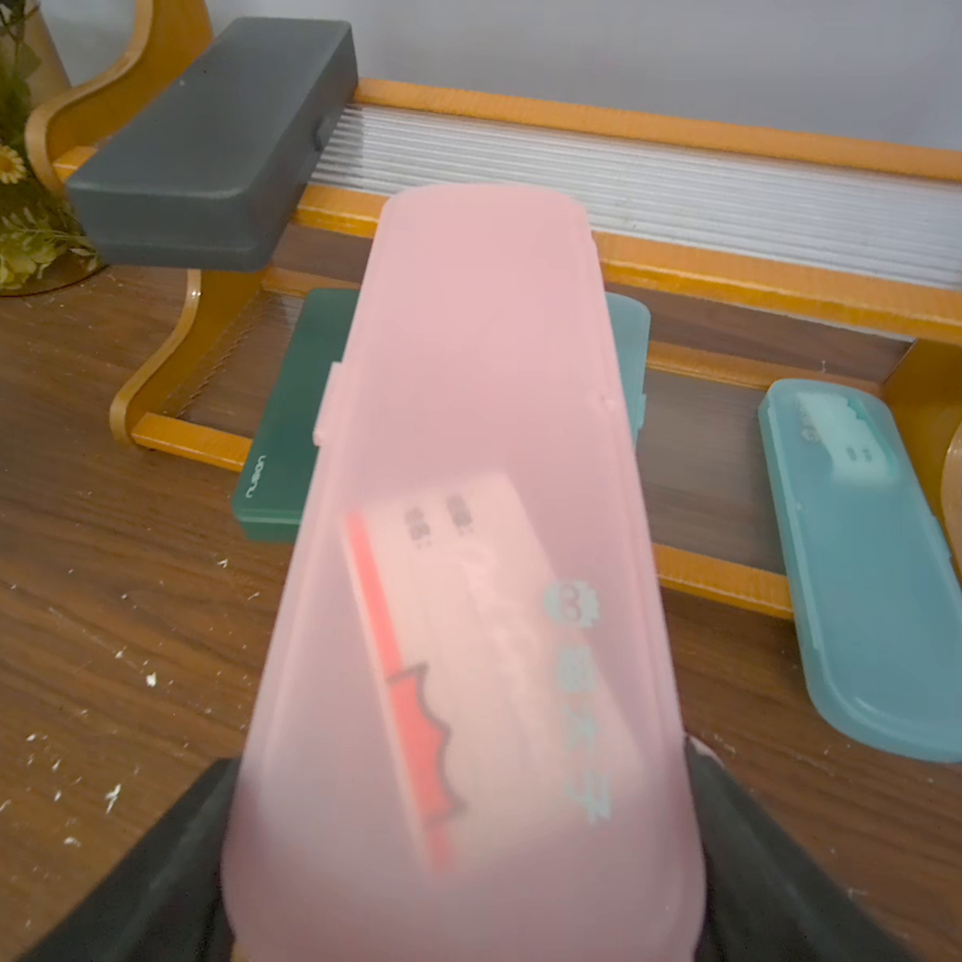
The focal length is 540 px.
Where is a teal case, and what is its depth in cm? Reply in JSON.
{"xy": [893, 656], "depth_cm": 24.4}
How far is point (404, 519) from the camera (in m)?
0.112
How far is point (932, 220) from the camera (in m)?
0.245
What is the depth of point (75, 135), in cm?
27.8
